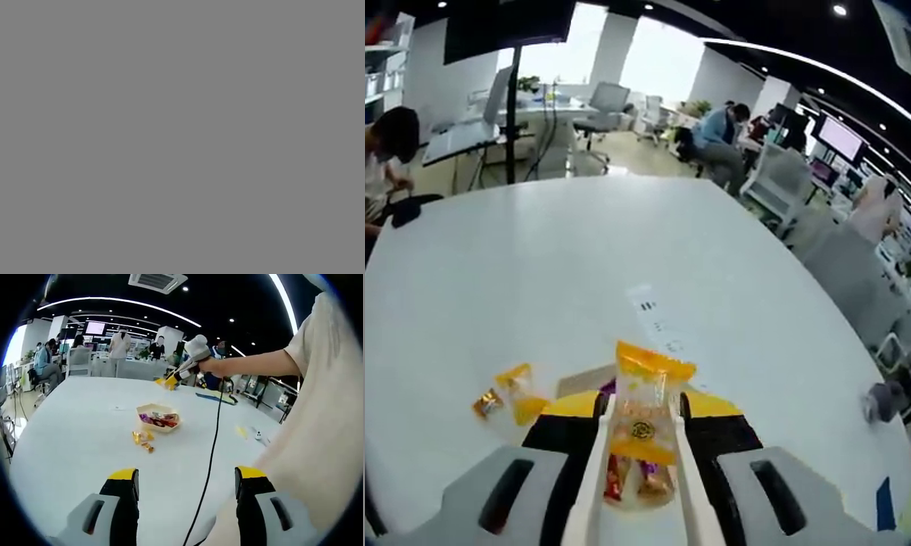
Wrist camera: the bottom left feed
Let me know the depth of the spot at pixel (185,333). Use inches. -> 195.3 inches.
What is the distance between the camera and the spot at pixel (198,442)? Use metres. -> Looks like 0.476 metres.
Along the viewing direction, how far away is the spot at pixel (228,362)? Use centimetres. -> Estimated at 32.7 centimetres.
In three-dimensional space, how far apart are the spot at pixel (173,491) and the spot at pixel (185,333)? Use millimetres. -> That's roughly 6244 millimetres.
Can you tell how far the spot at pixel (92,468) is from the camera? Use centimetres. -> Approximately 21.8 centimetres.
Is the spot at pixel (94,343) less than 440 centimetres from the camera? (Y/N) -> Y
